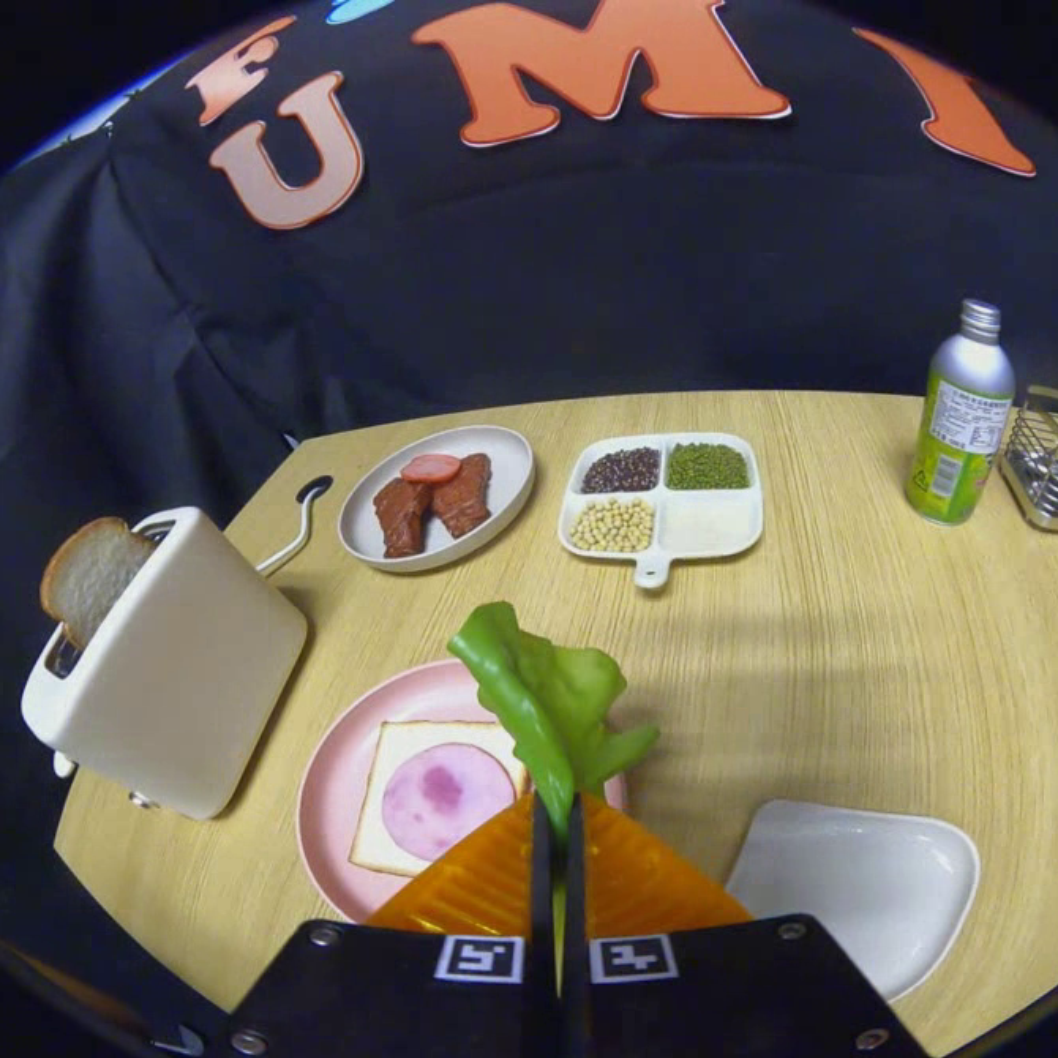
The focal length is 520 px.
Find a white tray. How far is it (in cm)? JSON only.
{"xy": [682, 507], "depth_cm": 39.4}
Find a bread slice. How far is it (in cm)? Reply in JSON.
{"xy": [401, 736], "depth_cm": 29.6}
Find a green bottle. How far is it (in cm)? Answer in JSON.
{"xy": [970, 384], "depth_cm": 22.3}
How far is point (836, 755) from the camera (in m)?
0.246
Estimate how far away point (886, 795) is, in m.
0.219
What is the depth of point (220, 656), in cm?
31.2
